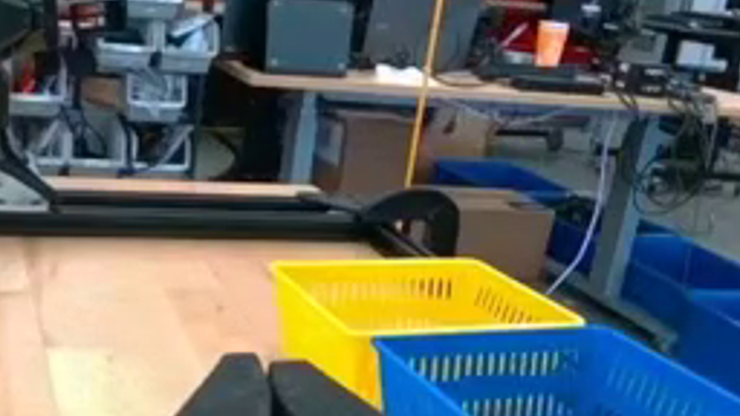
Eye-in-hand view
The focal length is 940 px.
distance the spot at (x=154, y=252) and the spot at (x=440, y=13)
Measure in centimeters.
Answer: About 151.6 cm apart.
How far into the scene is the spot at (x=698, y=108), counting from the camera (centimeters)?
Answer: 237.8 cm or so.
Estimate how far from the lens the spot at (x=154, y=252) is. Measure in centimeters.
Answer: Depth: 70.7 cm.
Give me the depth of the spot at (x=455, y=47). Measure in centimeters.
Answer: 225.0 cm from the camera.
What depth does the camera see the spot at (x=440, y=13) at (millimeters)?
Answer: Estimated at 2122 mm.
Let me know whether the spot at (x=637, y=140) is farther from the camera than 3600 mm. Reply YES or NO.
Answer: NO
